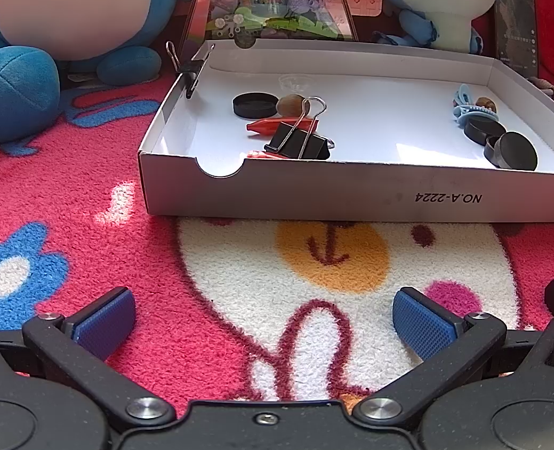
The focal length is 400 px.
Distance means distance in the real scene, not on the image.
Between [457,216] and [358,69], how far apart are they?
21.8cm

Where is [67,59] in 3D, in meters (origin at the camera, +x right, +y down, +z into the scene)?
(-0.191, -0.147, 0.303)

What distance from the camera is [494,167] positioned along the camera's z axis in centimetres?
23.7

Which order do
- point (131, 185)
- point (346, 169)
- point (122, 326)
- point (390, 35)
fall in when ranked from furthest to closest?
1. point (390, 35)
2. point (131, 185)
3. point (346, 169)
4. point (122, 326)

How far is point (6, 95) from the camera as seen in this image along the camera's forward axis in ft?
0.70

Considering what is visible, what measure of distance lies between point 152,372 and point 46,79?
228mm

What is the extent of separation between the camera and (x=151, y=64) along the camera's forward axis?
33.1 cm

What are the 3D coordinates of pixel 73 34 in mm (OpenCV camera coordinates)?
(-175, -161, 281)

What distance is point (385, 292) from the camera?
15.7 centimetres

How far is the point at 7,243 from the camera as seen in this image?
0.540 ft

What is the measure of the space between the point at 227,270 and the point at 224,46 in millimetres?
253

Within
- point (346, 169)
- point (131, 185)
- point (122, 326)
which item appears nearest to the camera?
point (122, 326)

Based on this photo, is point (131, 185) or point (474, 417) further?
point (131, 185)

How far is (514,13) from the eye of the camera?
1.270 ft

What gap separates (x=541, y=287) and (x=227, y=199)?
157 mm

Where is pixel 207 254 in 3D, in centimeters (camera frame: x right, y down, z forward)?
(-3.0, 1.3, 17.2)

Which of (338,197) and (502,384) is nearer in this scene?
(502,384)

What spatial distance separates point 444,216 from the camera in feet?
0.61

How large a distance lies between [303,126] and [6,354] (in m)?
0.21

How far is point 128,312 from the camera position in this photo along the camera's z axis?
0.443ft

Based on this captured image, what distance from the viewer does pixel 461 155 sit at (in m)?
0.24

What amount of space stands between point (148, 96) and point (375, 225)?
0.714ft

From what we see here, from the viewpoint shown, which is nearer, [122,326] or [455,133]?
[122,326]
